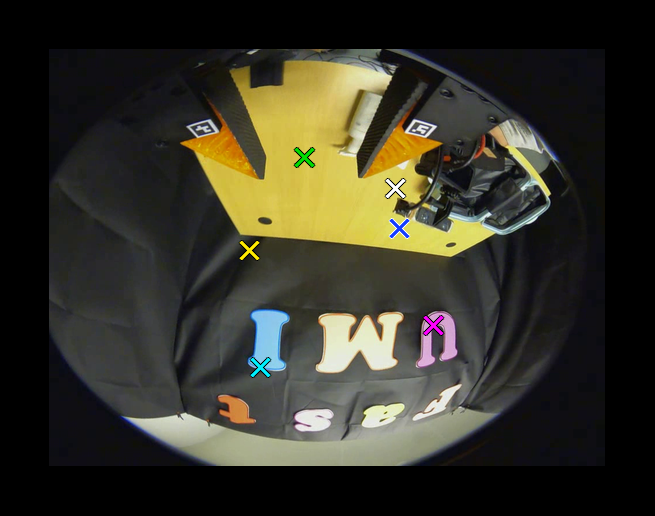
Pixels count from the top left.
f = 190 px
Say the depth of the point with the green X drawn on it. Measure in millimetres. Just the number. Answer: 351
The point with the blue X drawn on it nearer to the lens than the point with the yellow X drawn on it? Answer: yes
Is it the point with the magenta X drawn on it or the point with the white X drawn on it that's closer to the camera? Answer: point with the white X drawn on it
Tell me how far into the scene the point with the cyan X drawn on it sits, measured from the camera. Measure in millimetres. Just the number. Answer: 649
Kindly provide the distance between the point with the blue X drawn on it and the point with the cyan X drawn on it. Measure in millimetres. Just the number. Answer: 869
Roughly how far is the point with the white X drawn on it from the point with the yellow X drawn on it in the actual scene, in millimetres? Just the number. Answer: 687
